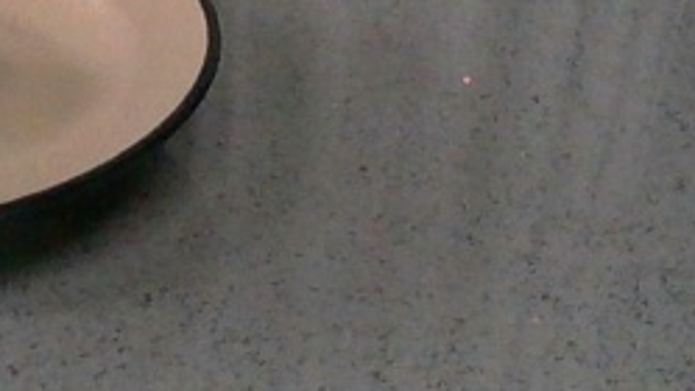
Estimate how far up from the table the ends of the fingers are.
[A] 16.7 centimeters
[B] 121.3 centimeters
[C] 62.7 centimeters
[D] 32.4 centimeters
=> [A] 16.7 centimeters
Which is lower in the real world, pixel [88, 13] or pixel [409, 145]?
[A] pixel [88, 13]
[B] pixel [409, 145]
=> [B] pixel [409, 145]
